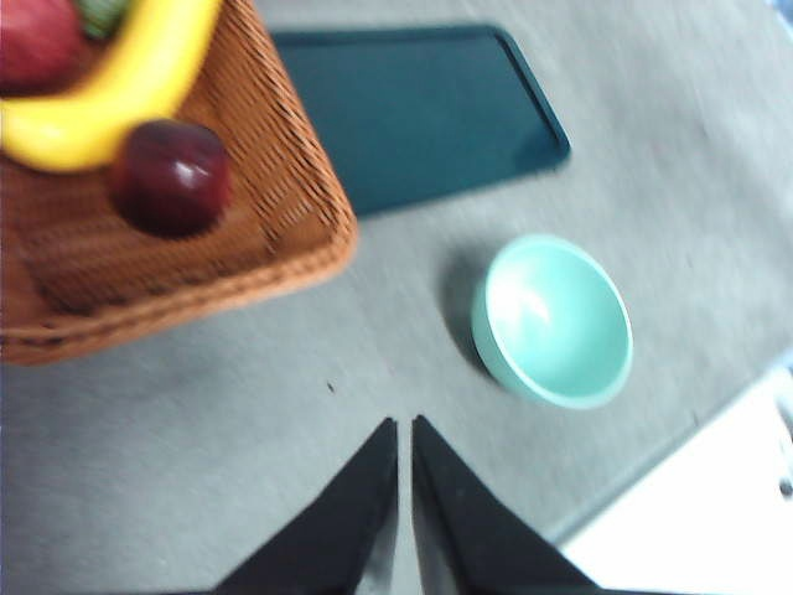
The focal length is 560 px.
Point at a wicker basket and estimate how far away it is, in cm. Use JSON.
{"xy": [92, 284], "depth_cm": 30.9}
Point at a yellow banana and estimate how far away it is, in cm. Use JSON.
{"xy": [70, 130], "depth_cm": 29.1}
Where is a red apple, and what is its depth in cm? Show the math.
Location: (171, 167)
Endpoints: (170, 120), (170, 236)
Size in pixels = 236 − 120 = 116 px
Real size ≈ 6.1 cm
Depth = focal length × real size / size in pixels = 560 × 6.1 / 116 = 29.4 cm
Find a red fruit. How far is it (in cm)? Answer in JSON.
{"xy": [40, 30], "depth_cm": 28.6}
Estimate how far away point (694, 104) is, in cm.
66.2
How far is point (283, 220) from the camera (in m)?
0.353
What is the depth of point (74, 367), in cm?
29.8
